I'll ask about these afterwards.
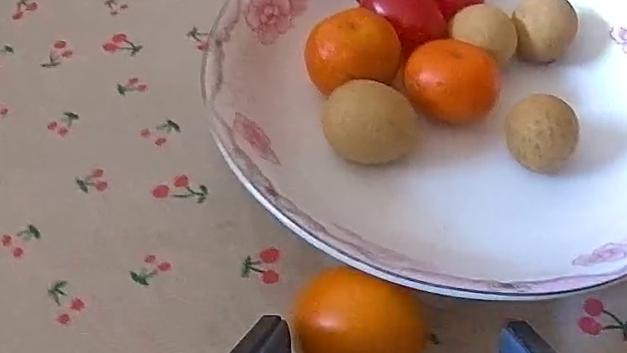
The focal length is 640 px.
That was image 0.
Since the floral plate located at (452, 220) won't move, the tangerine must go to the right in the image to meet it.
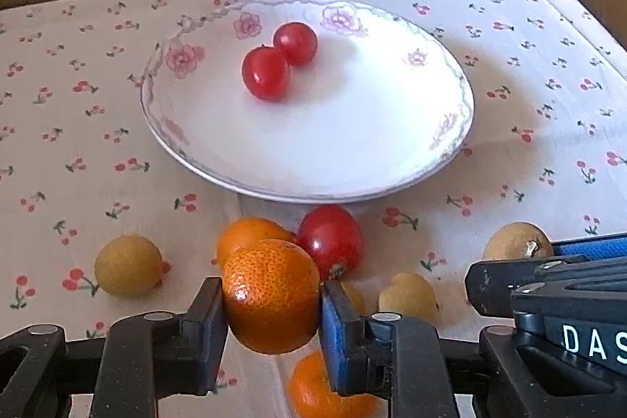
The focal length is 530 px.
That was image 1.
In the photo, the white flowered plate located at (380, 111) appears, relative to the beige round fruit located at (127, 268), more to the right.
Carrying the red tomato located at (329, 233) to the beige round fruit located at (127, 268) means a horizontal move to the left in the frame.
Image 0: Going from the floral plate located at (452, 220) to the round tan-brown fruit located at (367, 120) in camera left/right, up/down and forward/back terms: 2.8 centimeters left, 3.2 centimeters up and 0.4 centimeters back.
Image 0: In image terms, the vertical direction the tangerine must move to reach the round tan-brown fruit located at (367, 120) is up.
